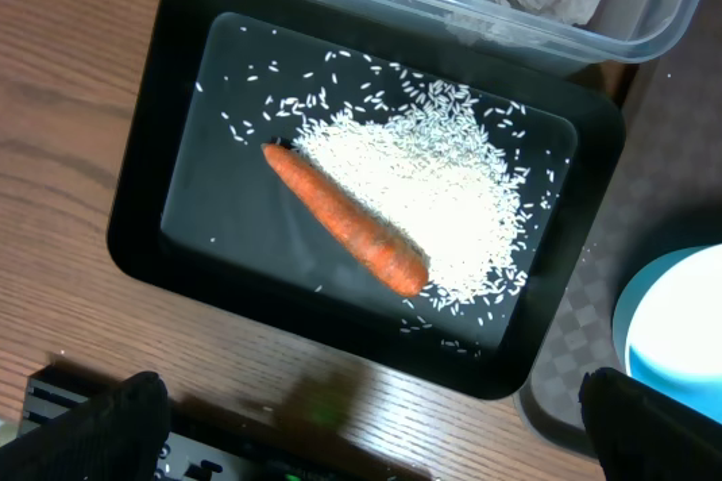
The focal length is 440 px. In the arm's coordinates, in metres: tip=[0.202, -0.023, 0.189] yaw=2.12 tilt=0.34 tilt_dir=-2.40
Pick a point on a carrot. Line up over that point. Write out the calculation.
Carrot: pixel (382, 250)
Going straight down, the gripper lands at: (389, 261)
Gap right in the image: about -0.004 m
Gap up in the image: about 0.007 m
Image right, in the arm's axes = (cos(yaw), sin(yaw)) = (cos(2.12), sin(2.12)) = (-0.522, 0.853)
Image up, in the arm's axes = (-sin(yaw), cos(yaw)) = (-0.853, -0.522)
Move = gap right * image right + gap up * image up = -0.004 * (-0.522, 0.853) + 0.007 * (-0.853, -0.522) = (-0.004, -0.007) m
New position = tip + move = (0.202, -0.023) + (-0.004, -0.007) = (0.198, -0.030) m
Distance to move = sqrt((-0.004)^2 + (-0.007)^2) = 0.008 m
Lined up already (within 0.02 m)? 0.008 < 0.02, so yes
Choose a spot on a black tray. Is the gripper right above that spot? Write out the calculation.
Black tray: pixel (166, 251)
Going straight down, the gripper lands at: (389, 261)
Gap right in the image: about -0.155 m
Gap up in the image: about -0.001 m
Image right, in the arm's axes = (cos(yaw), sin(yaw)) = (cos(2.12), sin(2.12)) = (-0.522, 0.853)
Image up, in the arm's axes = (-sin(yaw), cos(yaw)) = (-0.853, -0.522)
Move = gap right * image right + gap up * image up = -0.155 * (-0.522, 0.853) + (-0.001) * (-0.853, -0.522) = (0.082, -0.132) m
New position = tip + move = (0.202, -0.023) + (0.082, -0.132) = (0.284, -0.155) m
Distance to move = sqrt(0.082^2 + (-0.132)^2) = 0.155 m
Lined up (within 0.02 m)? 0.155 >= 0.02, so no
